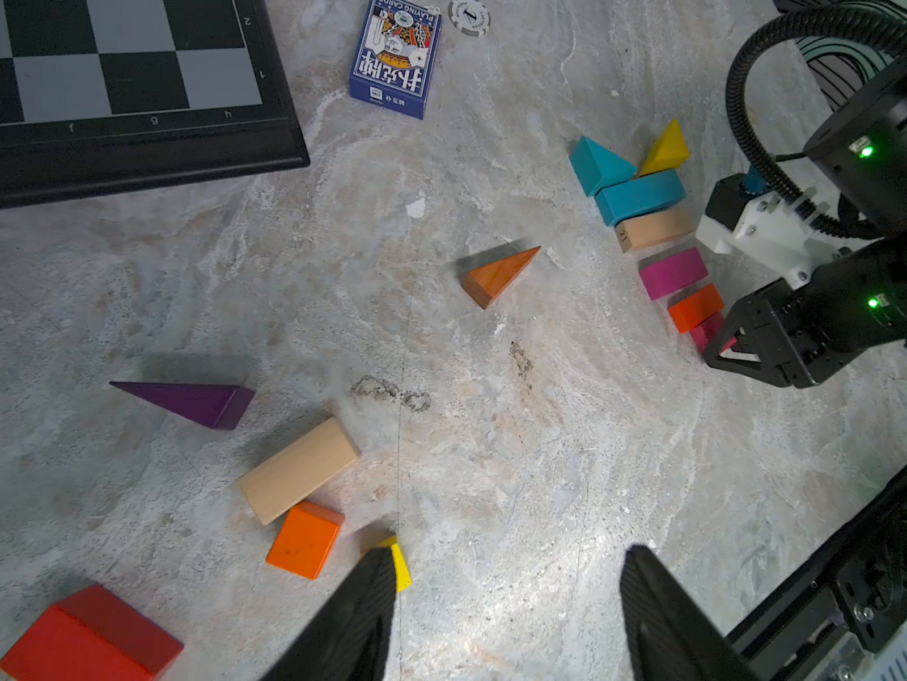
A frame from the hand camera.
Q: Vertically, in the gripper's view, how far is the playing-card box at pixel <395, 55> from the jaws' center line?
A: Up by 14.5 centimetres.
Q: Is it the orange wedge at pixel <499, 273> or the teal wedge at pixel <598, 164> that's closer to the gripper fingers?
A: The orange wedge.
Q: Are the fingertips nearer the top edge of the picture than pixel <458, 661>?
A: Yes.
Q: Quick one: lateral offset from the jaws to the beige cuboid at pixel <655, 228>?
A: Right by 13.8 centimetres.
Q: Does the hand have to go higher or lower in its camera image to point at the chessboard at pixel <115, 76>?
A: Up.
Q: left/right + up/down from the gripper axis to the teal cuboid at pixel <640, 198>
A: Right by 12.3 centimetres, up by 4.4 centimetres.
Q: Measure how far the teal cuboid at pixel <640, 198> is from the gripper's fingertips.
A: About 33.2 centimetres.
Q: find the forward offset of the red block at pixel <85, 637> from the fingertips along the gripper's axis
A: About 4.2 centimetres.
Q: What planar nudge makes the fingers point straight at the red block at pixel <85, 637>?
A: Left by 20.2 centimetres, down by 11.1 centimetres.
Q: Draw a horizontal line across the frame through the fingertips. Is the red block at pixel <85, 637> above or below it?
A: Below.
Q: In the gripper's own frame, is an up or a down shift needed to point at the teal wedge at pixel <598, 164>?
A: Up.
